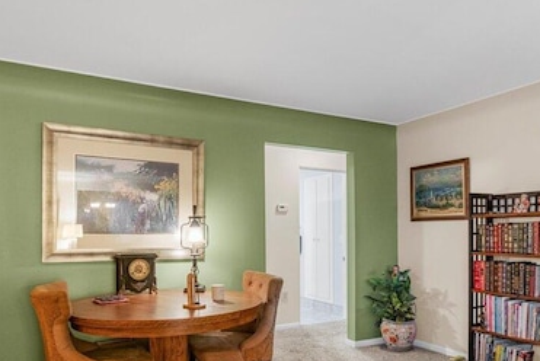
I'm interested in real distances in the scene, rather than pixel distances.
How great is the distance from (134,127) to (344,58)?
1813 millimetres

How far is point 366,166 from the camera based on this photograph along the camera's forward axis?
497 centimetres

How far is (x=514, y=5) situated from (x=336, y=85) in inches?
62.8

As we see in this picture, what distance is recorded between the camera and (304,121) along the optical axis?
4.67 metres

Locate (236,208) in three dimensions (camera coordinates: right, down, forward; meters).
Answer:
(-0.31, 0.28, 4.18)

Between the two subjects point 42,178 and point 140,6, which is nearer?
point 140,6

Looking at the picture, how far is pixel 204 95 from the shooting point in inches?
164

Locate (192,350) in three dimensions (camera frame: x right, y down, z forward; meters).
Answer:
(-0.53, 1.18, 3.00)

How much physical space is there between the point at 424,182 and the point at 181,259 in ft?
8.89

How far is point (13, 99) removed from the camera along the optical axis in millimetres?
3454

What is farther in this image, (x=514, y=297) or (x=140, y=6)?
(x=514, y=297)

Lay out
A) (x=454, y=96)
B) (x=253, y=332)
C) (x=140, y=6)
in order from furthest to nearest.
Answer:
(x=454, y=96) > (x=253, y=332) > (x=140, y=6)

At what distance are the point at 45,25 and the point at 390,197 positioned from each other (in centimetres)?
371

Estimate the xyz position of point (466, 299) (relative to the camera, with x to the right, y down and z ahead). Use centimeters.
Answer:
(195, 118, 414)

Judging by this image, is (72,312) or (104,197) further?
(104,197)

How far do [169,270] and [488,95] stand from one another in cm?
331

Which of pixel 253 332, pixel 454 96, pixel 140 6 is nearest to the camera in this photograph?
pixel 140 6

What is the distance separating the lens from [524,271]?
3.41 meters

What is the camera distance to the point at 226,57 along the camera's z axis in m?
3.31

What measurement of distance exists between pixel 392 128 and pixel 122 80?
118 inches

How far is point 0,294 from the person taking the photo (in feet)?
10.7

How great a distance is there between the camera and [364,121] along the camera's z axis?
5019 mm

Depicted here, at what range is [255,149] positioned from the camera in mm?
4351
